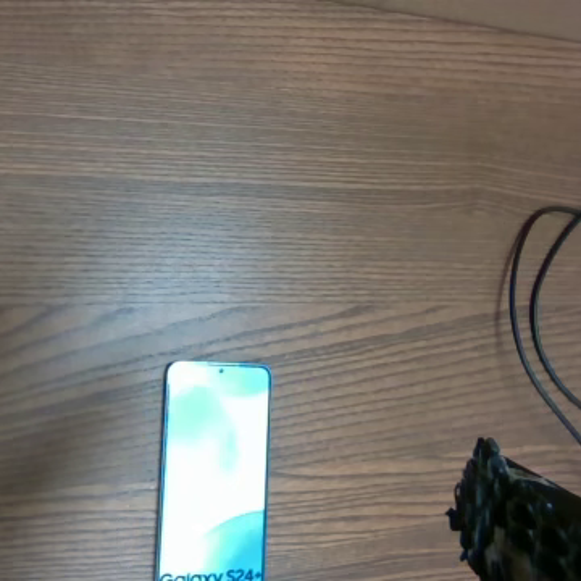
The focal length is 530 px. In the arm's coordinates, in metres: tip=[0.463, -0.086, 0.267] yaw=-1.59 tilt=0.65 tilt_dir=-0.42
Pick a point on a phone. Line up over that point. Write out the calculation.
Phone: pixel (217, 392)
Where the gripper would land: (105, 392)
Error right in the picture ≈ 0.075 m
Error up in the picture ≈ -0.001 m
Picture right, in the arm's axes = (cos(yaw), sin(yaw)) = (cos(-1.59), sin(-1.59)) = (-0.019, -1.000)
Picture up, in the arm's axes = (-sin(yaw), cos(yaw)) = (1.000, -0.019)
Move = error right * picture right + error up * picture up = 0.075 * (-0.019, -1.000) + (-0.001) * (1.000, -0.019) = (-0.002, -0.075) m
New position = tip + move = (0.463, -0.086) + (-0.002, -0.075) = (0.461, -0.161) m
Distance to move = sqrt((-0.002)^2 + (-0.075)^2) = 0.075 m
Lined up before the move (within 0.02 m)? 0.075 >= 0.02, so no
